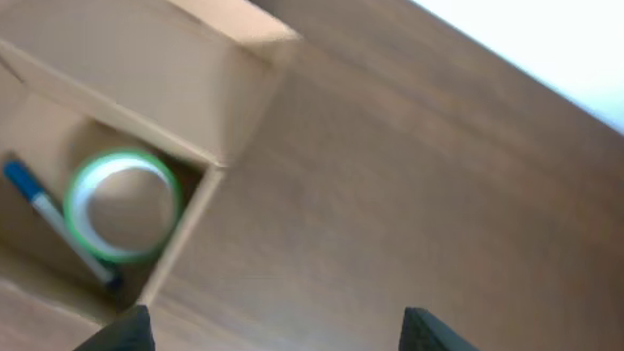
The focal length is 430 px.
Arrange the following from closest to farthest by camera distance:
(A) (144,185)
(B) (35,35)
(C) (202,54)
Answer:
1. (B) (35,35)
2. (C) (202,54)
3. (A) (144,185)

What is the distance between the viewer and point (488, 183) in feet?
1.655

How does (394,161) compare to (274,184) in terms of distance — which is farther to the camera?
(394,161)

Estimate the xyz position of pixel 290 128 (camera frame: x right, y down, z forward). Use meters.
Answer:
(-0.023, -0.049, 0.439)

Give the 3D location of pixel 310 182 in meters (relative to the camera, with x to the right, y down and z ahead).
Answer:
(-0.003, 0.007, 0.437)

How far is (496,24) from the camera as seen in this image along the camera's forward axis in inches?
19.05

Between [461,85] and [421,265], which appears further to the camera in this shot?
[461,85]

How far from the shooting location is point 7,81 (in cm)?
33.7

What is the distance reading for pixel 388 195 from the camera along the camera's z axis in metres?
0.462

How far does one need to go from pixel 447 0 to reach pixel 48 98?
16.76 inches

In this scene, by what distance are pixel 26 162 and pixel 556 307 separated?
0.580 metres

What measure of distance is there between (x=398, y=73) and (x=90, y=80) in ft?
1.071

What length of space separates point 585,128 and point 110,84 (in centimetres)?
55.8

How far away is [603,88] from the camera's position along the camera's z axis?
0.511 meters

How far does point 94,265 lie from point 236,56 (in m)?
0.226

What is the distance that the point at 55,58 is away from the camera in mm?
287

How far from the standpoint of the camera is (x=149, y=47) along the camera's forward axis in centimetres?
32.7

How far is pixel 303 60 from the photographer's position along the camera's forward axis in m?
0.454

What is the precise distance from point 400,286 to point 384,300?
0.023 meters

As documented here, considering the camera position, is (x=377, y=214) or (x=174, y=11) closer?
(x=174, y=11)

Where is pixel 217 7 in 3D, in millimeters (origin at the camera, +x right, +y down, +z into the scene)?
(-85, -151, 372)

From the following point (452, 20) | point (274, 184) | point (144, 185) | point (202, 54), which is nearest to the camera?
point (202, 54)

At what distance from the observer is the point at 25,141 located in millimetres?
358
